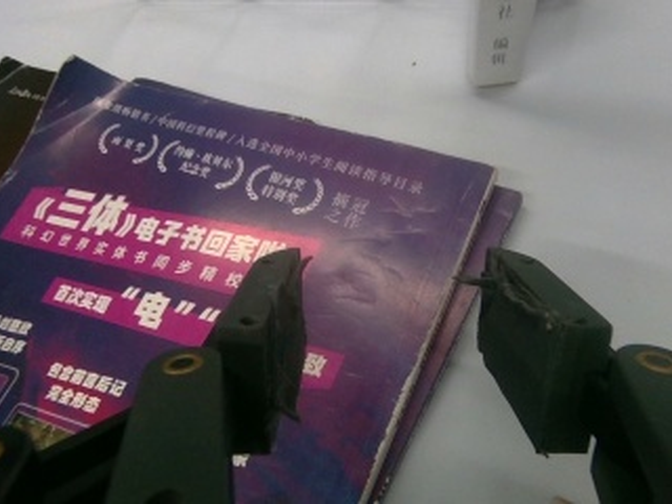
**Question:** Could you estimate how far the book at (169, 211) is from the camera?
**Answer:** 16.4 centimeters

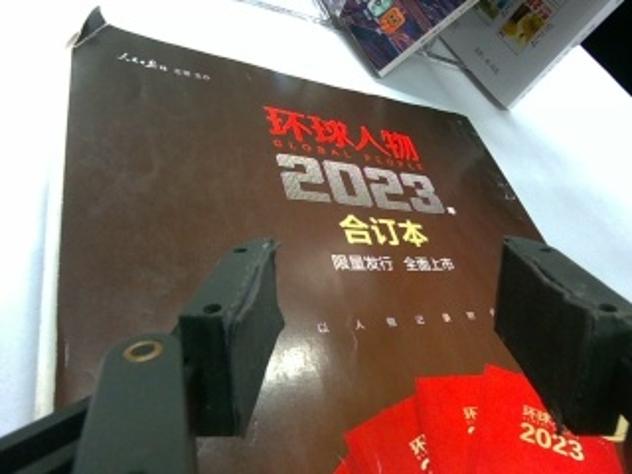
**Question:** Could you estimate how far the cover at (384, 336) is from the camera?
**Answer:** 13.7 centimeters

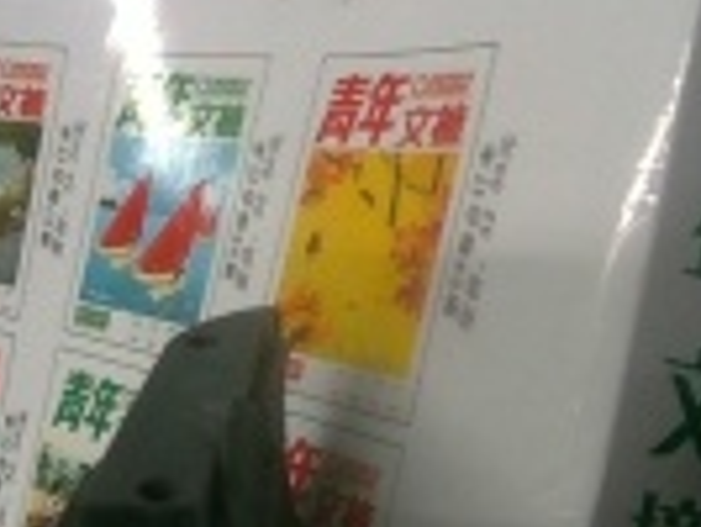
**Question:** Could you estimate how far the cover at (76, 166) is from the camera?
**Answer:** 13.3 centimeters

